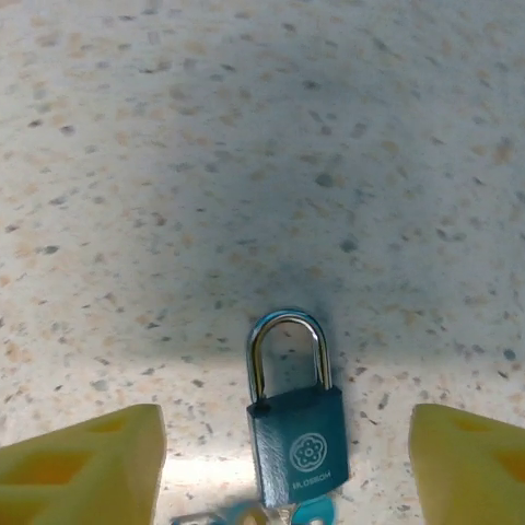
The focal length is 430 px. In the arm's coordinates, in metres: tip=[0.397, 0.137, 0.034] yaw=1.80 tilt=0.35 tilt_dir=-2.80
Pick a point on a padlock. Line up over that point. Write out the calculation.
Padlock: at (298, 436)
Spot straight below the gripper: (289, 396)
Offset right in the picture ≈ 0.003 m
Offset up in the picture ≈ -0.010 m
Picture right, in the arm's axes = (cos(yaw), sin(yaw)) = (cos(1.80), sin(1.80)) = (-0.227, 0.974)
Picture up, in the arm's axes = (-sin(yaw), cos(yaw)) = (-0.974, -0.227)
Move = offset right × picture right + offset up × picture up = 0.003 × (-0.227, 0.974) + (-0.010) × (-0.974, -0.227) = (0.009, 0.005) m
Goal = tip + move = (0.397, 0.137) + (0.009, 0.005) = (0.406, 0.142) m
Distance to move = √(0.009² + 0.005²) = 0.010 m
Already lined up (within 0.02 m)? 0.010 < 0.02, so yes
